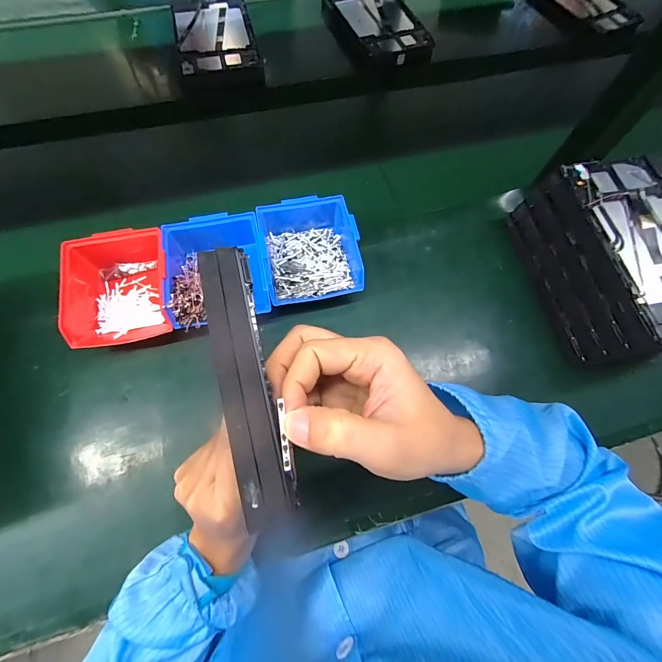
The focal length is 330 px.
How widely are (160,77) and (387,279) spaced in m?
0.95

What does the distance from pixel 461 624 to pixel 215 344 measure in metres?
0.33

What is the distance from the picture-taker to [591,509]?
0.28 metres

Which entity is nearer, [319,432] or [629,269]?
[319,432]

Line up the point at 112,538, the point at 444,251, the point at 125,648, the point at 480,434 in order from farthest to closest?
the point at 444,251, the point at 112,538, the point at 125,648, the point at 480,434

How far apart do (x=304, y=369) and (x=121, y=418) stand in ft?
1.09

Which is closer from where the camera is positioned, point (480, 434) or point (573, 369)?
point (480, 434)

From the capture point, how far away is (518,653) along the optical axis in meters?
0.26

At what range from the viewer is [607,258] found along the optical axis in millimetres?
378

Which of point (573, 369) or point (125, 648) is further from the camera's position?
point (573, 369)

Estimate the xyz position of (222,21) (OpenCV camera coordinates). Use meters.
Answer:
(-0.218, -0.626, 0.636)

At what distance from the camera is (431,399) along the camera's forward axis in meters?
0.20

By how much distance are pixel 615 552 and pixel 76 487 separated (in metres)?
0.52

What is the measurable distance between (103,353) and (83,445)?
0.358 feet

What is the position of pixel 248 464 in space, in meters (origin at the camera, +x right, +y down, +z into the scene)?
(-0.043, 0.068, 0.172)

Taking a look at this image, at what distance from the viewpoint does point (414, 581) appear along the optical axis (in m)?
0.35

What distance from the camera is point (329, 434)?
0.523ft

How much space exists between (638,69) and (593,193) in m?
0.13

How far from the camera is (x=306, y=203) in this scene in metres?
0.44

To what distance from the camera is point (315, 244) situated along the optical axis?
1.539 feet

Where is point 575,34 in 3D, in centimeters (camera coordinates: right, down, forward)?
(58.1, -70.6, 76.2)

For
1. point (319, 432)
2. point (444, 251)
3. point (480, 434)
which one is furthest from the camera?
point (444, 251)

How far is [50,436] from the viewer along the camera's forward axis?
388 millimetres
